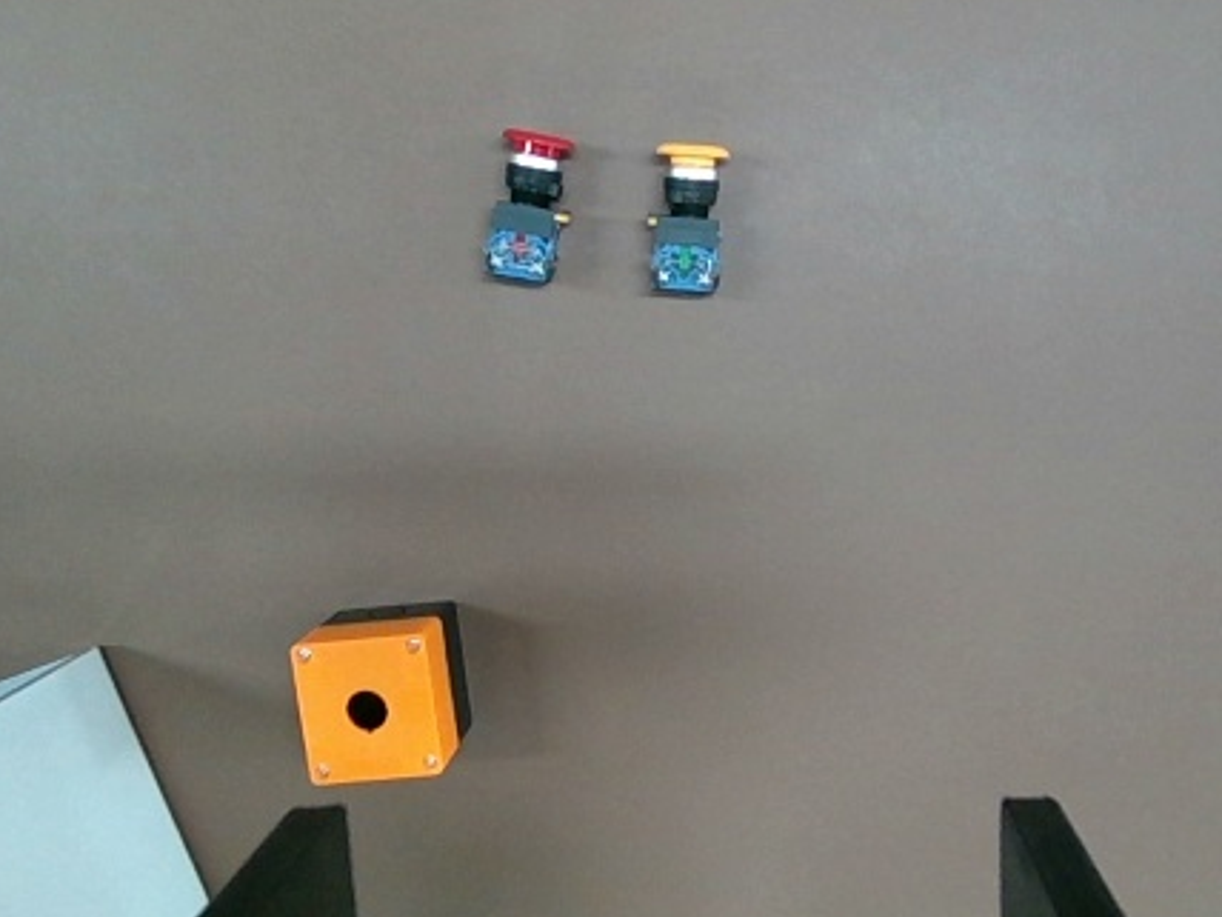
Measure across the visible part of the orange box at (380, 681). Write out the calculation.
True size: about 9.0 cm
Endpoints: (373, 610), (390, 778)
Size in the image = sqrt((390 - 373)^2 + (778 - 610)^2) = 169 px
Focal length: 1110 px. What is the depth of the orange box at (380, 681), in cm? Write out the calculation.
Distance from the camera = focal length * true size / size in the image = 1110 * 9.0 / 169 = 59.1 cm
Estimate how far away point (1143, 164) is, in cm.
59.9
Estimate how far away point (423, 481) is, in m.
0.624
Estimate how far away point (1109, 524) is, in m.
0.624
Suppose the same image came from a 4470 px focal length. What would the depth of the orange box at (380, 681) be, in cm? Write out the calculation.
Distance from the camera = focal length * true size / size in the image = 4470 * 9.0 / 169 = 238.0 cm
